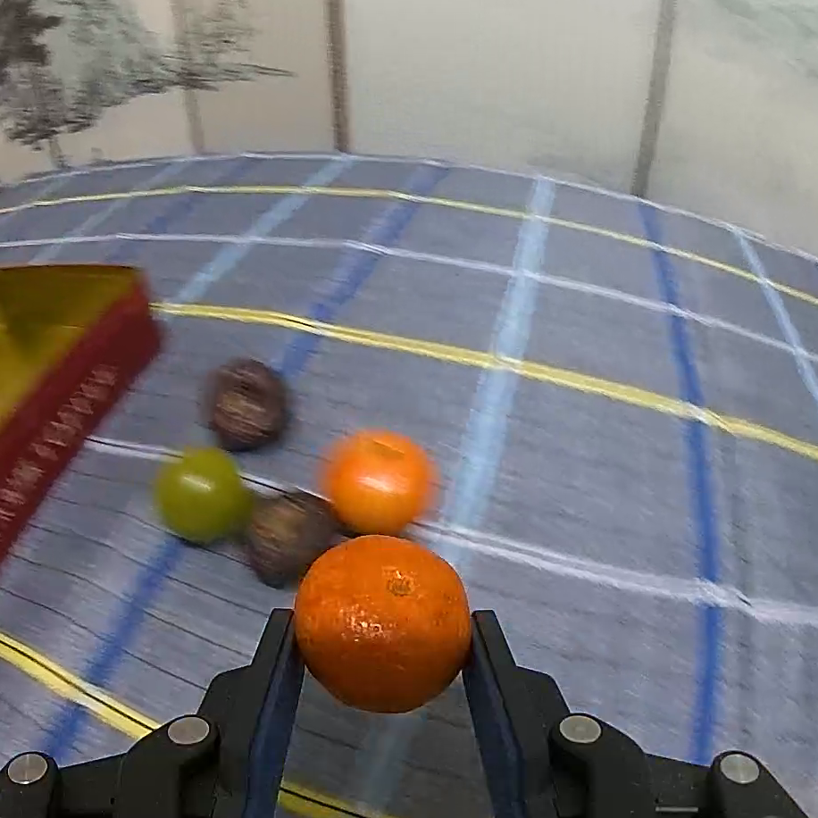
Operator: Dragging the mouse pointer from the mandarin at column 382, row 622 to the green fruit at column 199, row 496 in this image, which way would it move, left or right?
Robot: left
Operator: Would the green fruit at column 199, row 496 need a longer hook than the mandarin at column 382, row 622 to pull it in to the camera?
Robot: yes
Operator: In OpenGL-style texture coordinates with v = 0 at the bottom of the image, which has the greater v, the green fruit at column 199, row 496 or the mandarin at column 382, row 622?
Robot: the green fruit
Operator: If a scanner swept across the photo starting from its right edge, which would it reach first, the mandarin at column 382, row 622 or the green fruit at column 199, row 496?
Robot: the mandarin
